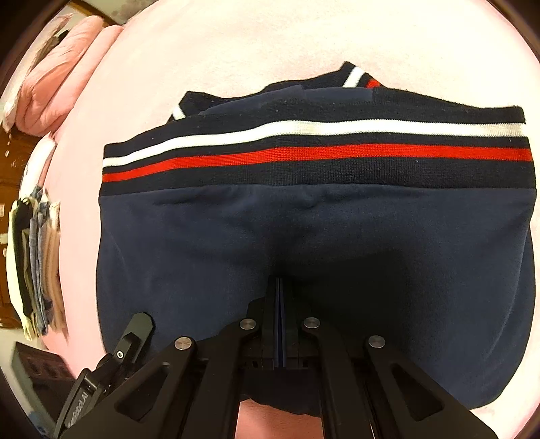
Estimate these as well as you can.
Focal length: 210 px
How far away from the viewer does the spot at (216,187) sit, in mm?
About 128 millimeters.
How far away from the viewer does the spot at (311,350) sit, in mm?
About 68 millimeters.
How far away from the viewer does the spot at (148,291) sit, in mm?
About 151 millimeters.
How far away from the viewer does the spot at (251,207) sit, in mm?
About 120 millimeters.
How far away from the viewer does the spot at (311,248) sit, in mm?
About 114 millimeters.
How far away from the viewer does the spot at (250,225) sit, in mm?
About 122 millimeters.
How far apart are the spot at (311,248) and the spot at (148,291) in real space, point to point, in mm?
About 141 millimeters.
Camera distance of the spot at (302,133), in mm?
About 111 millimeters.
